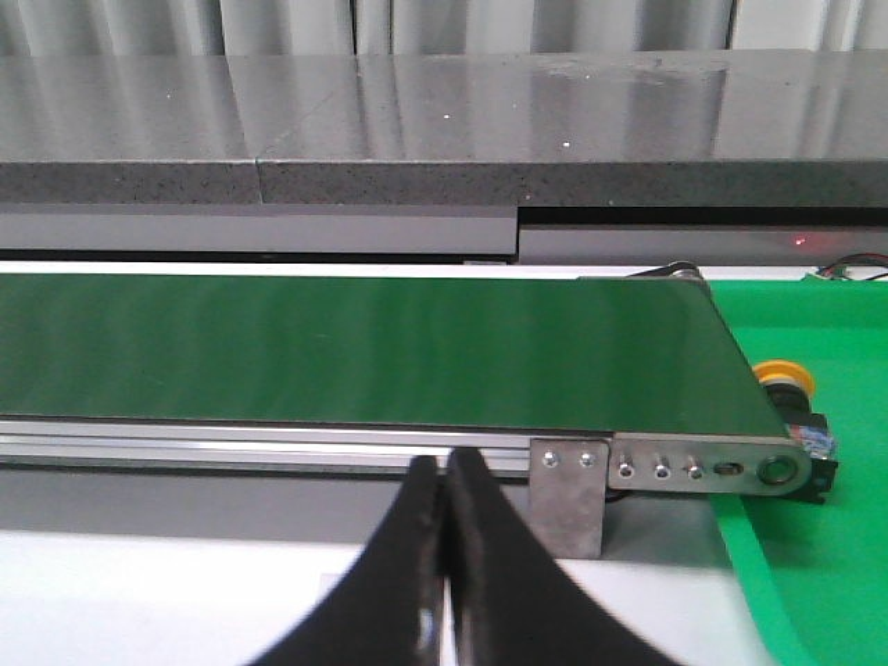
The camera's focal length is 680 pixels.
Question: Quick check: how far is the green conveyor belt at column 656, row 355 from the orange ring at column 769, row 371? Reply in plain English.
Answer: Somewhere around 9.3 centimeters.

